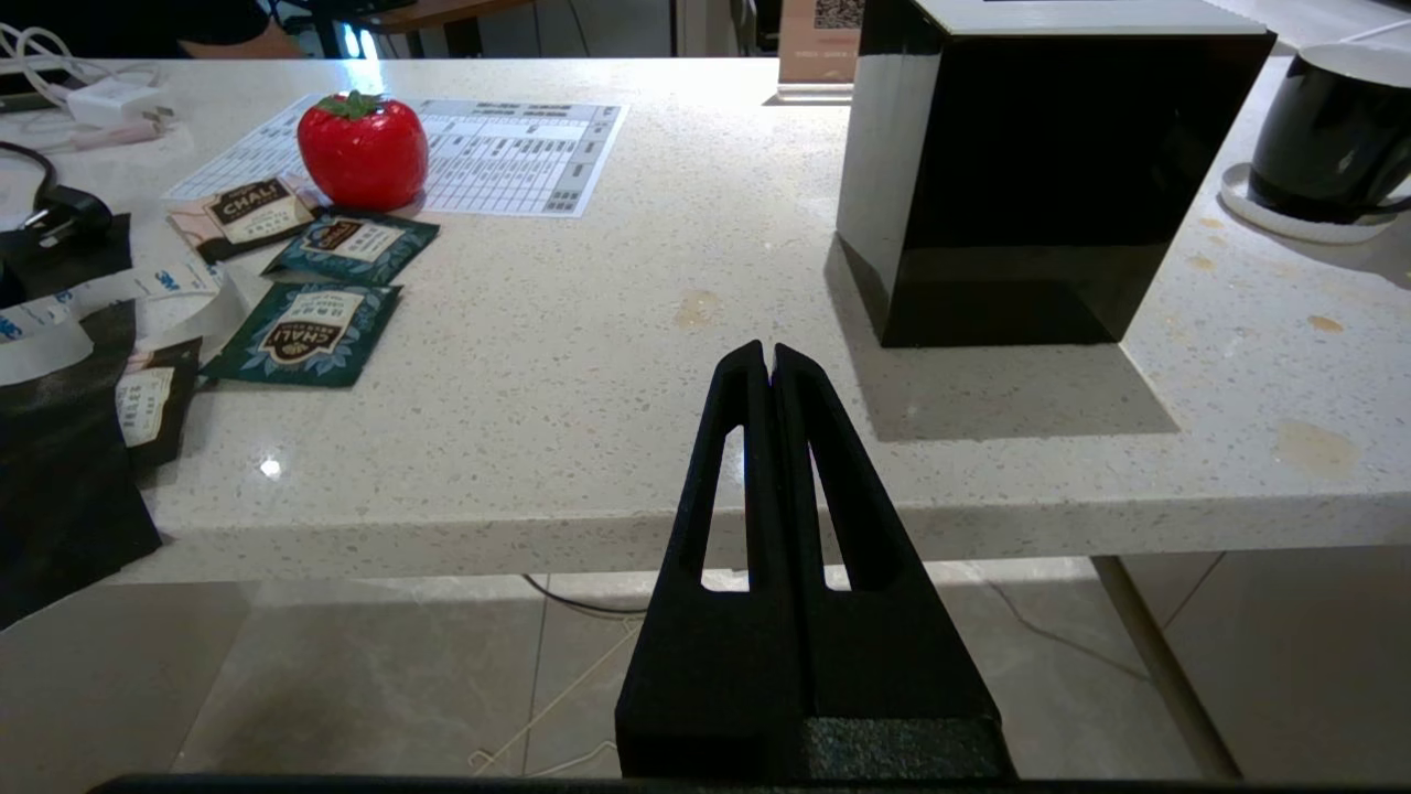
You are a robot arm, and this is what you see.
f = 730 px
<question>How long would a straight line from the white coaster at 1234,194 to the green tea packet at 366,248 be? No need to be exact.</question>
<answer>It comes to 24 inches.</answer>
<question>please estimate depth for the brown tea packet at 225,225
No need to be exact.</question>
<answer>19 inches, roughly.</answer>
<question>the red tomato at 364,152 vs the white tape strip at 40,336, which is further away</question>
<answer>That's the red tomato.</answer>
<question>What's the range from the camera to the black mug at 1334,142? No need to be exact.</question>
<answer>Estimated at 18 inches.</answer>
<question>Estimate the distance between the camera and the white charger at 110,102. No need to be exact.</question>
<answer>The white charger at 110,102 sits about 24 inches away.</answer>
